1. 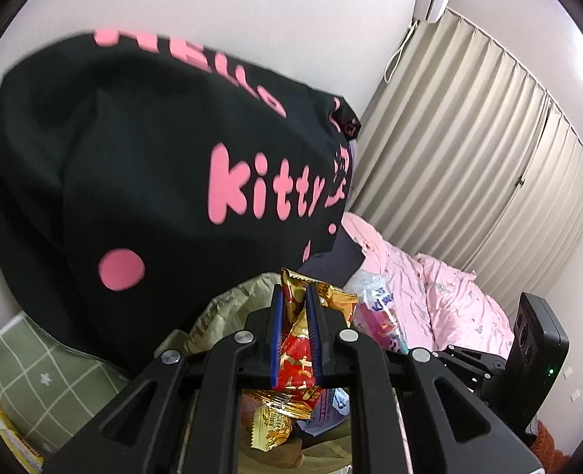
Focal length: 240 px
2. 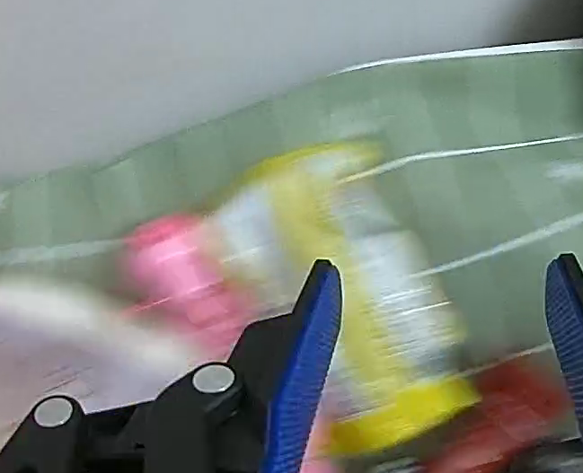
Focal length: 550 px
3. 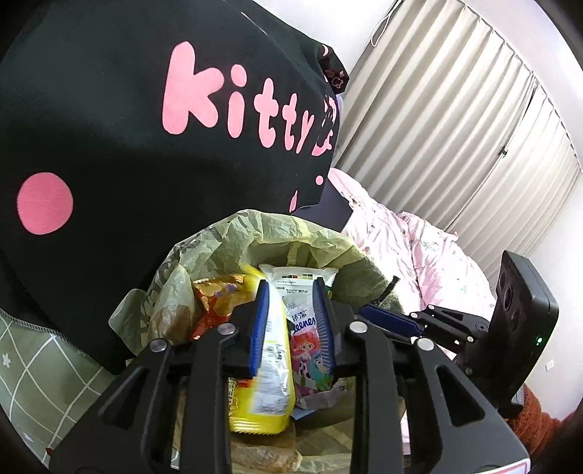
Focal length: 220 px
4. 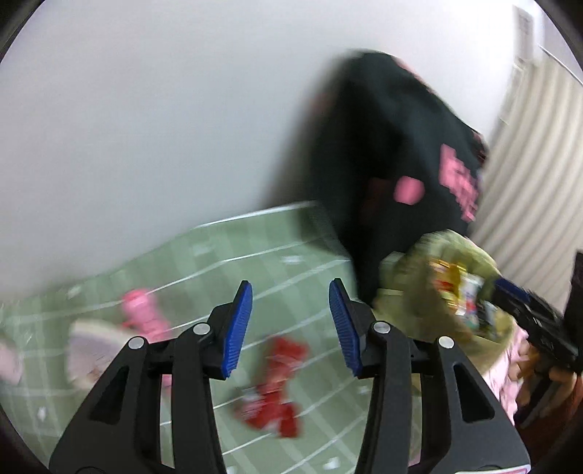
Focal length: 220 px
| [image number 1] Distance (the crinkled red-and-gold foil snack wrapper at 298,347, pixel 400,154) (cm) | 189.3 |
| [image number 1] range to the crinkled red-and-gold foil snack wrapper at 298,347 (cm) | 11.0 |
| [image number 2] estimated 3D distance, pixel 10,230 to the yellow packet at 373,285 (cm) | 17.0 |
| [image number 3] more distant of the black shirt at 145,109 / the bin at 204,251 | bin |
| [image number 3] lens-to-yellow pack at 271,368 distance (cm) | 11.6 |
